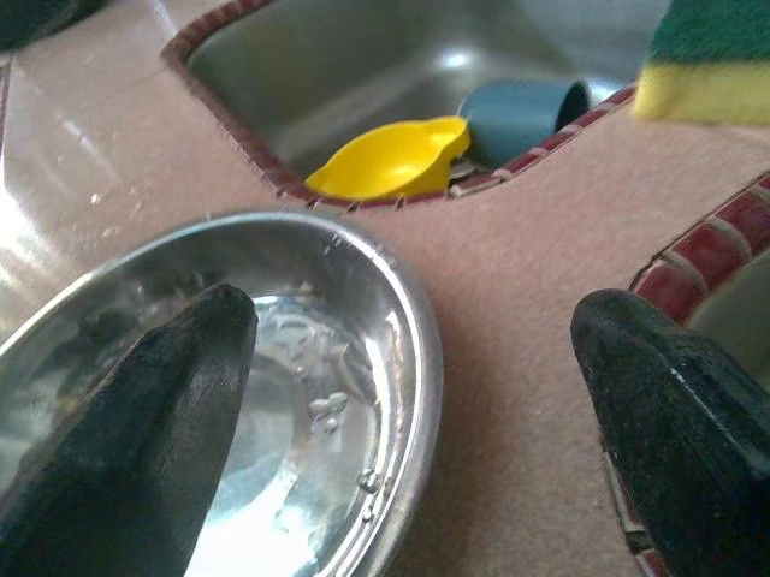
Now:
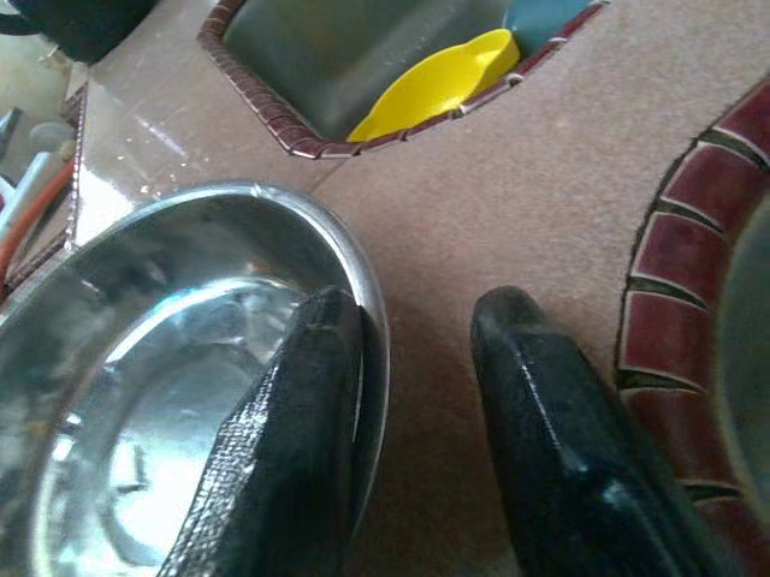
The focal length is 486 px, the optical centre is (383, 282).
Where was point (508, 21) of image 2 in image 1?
[463, 109]
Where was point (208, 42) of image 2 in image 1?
[173, 61]
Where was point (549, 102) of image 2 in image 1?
[535, 202]
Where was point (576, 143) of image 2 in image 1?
[560, 242]
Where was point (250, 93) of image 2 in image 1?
[228, 125]
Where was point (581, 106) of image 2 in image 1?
[563, 211]
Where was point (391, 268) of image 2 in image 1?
hidden
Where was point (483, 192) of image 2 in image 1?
[479, 269]
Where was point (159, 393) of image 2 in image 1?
hidden
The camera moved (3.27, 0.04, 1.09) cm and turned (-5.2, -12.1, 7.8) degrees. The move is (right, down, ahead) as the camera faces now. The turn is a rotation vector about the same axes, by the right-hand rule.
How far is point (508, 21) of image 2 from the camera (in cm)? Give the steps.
Same point in image 1: (463, 109)
Lens distortion: small
Corrected for the turn = (463, 109) rotated by (5.2, 12.1, -7.8) degrees = (549, 28)
Shift in x = 549 - 508 = 41 px
Pixels from centre = 549 - 383 = 166 px
Depth = (focal length × move right - pixels from centre × move ahead) / shift = (486 × 3.27 - 166 × 1.09) / 41 = (1589.22 - 180.94) / 41 = 1408.28 / 41 = 34.3 cm
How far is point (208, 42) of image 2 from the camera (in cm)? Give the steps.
Same point in image 1: (173, 61)
Lens distortion: small
Corrected for the turn = (173, 61) rotated by (5.2, 12.1, -7.8) degrees = (250, 47)
Shift in x = 250 - 208 = 42 px
Pixels from centre = 250 - 383 = -133 px
Depth = (focal length × move right - pixels from centre × move ahead) / shift = (486 × 3.27 - (-133) × 1.09) / 42 = (1589.22 - (-144.97)) / 42 = 1734.19 / 42 = 41.3 cm
